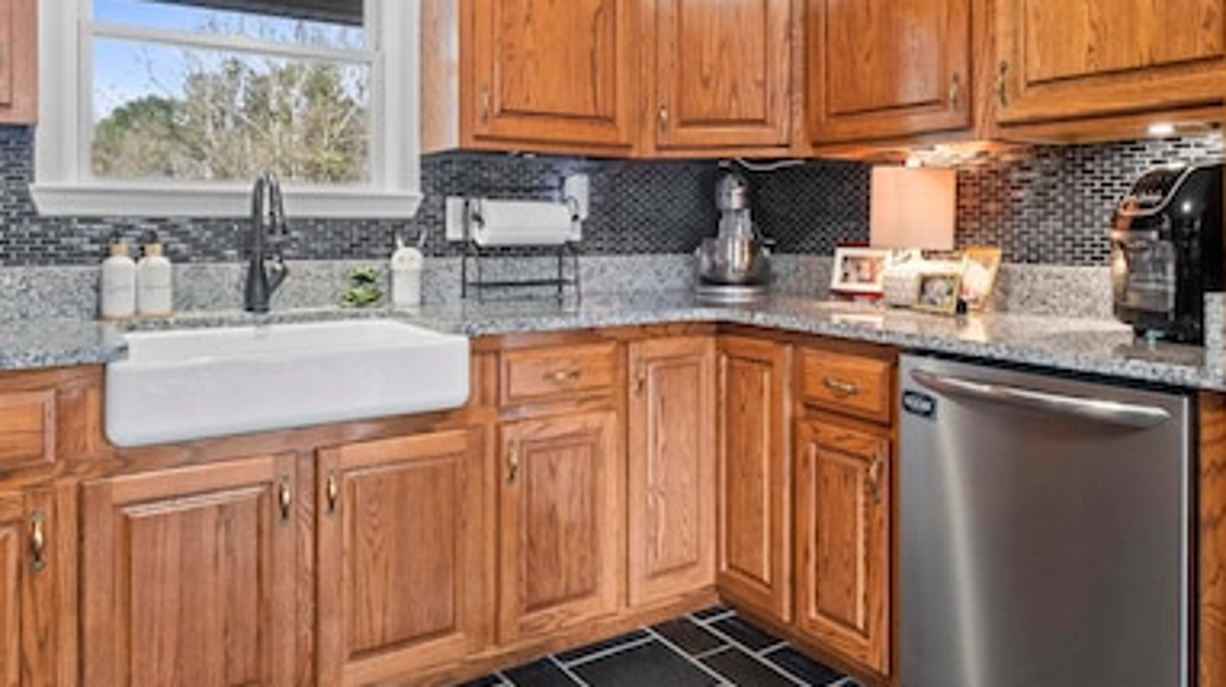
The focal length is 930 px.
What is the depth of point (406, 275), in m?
2.619
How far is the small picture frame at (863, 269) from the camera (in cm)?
287.2
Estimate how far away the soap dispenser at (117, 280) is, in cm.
220.7
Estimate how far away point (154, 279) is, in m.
2.256
